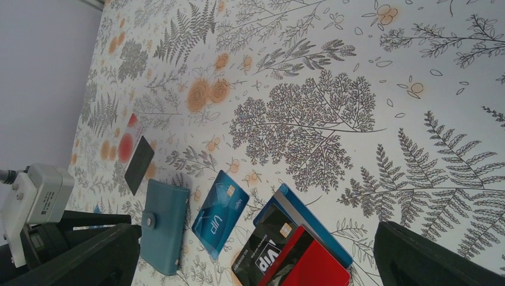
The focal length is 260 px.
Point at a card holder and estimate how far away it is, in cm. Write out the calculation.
Position in the image: (164, 214)
Endpoints: (156, 269), (168, 184)
Size in the image = √((168 - 156)² + (269 - 184)²) = 86 px
Actual size ≈ 10.9 cm
Depth = focal length · actual size / size in the image = 260 · 10.9 / 86 = 33.0 cm
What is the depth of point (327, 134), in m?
0.217
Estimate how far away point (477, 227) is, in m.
0.149
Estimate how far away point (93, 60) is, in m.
0.632
